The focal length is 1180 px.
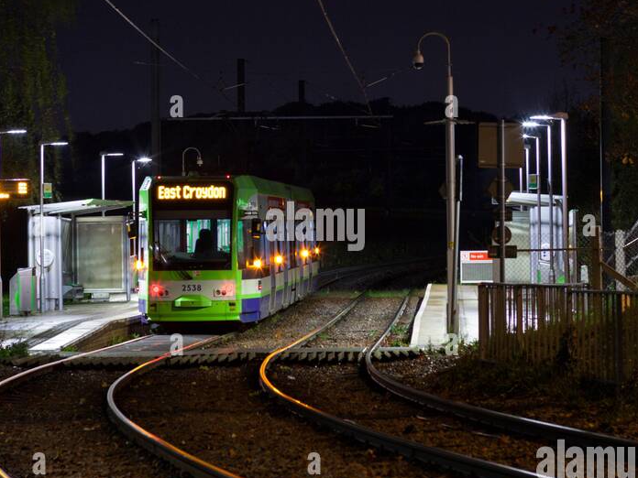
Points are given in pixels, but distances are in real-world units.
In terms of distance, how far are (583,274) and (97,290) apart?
15969 mm

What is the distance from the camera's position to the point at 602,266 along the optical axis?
19.1 meters

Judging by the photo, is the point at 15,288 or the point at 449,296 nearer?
the point at 449,296

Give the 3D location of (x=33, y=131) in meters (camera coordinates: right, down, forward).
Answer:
(-11.06, -4.17, 45.90)

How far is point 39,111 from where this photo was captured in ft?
151

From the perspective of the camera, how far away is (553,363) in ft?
53.1

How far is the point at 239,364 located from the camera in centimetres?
2063

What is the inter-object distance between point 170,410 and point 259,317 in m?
12.2

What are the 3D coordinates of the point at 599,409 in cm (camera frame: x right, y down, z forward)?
(331, 201, 1389)

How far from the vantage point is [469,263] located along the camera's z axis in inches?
1461

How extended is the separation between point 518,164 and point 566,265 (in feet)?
22.2

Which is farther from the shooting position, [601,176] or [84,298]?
[84,298]

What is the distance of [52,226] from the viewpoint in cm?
3434

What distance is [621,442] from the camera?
11010 mm

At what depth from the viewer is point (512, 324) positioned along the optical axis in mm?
17435

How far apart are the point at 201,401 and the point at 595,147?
46.2 metres

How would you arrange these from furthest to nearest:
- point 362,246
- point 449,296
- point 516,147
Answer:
point 362,246, point 449,296, point 516,147

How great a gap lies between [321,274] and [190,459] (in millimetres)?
46718

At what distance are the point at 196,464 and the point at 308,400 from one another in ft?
16.8

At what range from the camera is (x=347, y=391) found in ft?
54.4

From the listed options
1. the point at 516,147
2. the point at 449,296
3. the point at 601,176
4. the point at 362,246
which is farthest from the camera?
the point at 362,246

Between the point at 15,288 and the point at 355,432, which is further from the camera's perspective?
the point at 15,288

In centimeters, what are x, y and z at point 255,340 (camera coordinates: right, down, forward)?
(-136, 216, 2518)
